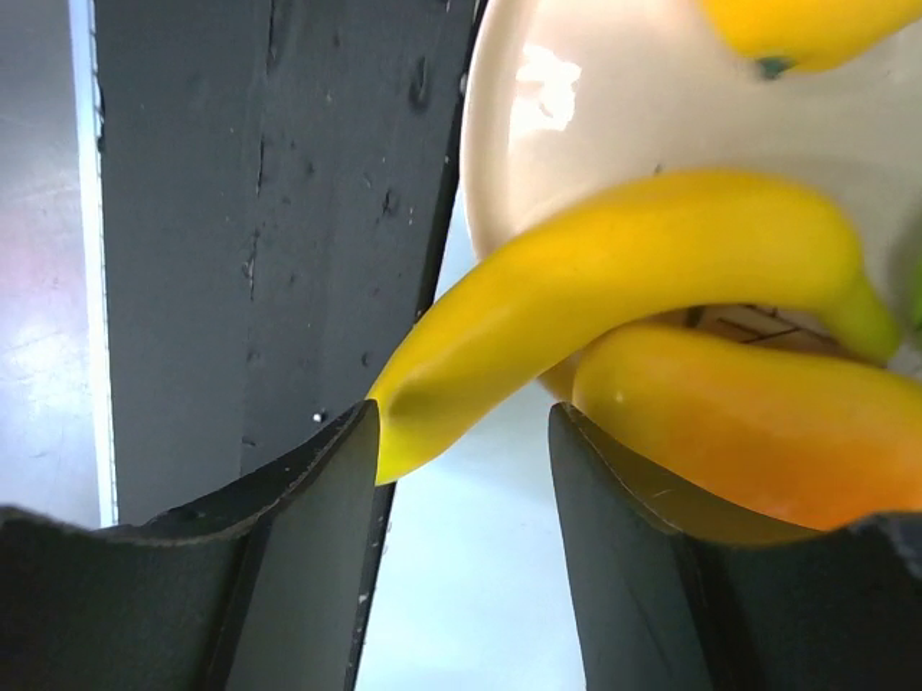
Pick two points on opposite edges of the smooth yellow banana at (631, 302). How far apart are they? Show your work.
True size ≈ 11.9 cm
Opposite edges: (389, 361), (859, 247)
Size in pixels = sqrt((859 - 389)^2 + (361 - 247)^2) = 484 px
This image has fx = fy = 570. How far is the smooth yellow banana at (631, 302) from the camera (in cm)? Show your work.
Depth = focal length * true size / size in pixels = 570 * 11.9 / 484 = 14.0 cm
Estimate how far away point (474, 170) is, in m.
0.16
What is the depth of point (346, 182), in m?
0.18
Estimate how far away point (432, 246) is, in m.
0.18
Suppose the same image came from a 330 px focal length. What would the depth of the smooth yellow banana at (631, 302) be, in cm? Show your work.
Depth = focal length * true size / size in pixels = 330 * 11.9 / 484 = 8.1 cm
